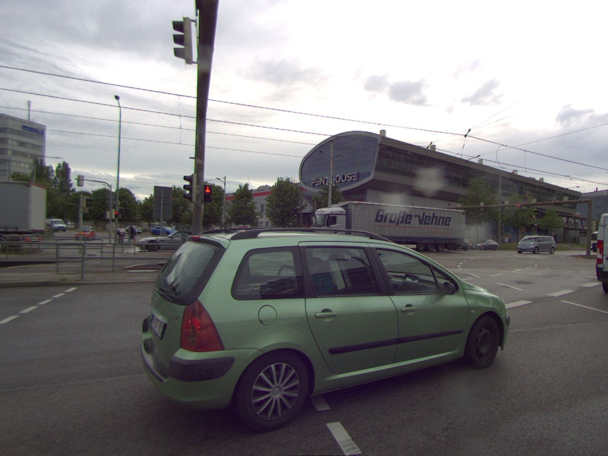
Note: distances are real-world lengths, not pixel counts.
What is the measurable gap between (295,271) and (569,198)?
4271 centimetres

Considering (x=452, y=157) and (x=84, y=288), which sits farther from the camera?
(x=452, y=157)

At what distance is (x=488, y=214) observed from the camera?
5318 cm

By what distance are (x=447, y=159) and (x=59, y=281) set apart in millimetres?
68789

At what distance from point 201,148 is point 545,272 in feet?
46.8

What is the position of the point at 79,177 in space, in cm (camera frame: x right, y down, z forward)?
(-2116, -462, 3675)

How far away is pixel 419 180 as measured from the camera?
2560 inches

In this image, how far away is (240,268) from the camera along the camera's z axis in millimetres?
2907

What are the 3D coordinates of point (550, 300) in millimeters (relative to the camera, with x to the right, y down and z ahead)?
(5863, 1649, 8572)

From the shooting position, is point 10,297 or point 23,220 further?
point 23,220

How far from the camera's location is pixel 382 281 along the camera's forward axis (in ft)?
14.5

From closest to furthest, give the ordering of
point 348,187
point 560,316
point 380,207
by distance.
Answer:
point 560,316, point 380,207, point 348,187

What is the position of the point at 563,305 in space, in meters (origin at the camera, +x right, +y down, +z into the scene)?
(5.80, 1.66, 8.04)

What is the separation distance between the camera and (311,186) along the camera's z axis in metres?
70.2

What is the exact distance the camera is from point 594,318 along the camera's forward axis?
6876 millimetres

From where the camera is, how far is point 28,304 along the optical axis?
7.30 meters

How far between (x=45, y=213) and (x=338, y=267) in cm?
2828

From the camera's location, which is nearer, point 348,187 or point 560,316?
point 560,316

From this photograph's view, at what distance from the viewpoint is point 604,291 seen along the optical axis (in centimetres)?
969

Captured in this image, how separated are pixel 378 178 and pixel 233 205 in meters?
25.6

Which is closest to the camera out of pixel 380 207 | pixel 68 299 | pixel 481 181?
pixel 68 299

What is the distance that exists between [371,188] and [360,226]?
109 feet

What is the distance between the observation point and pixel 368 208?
105ft
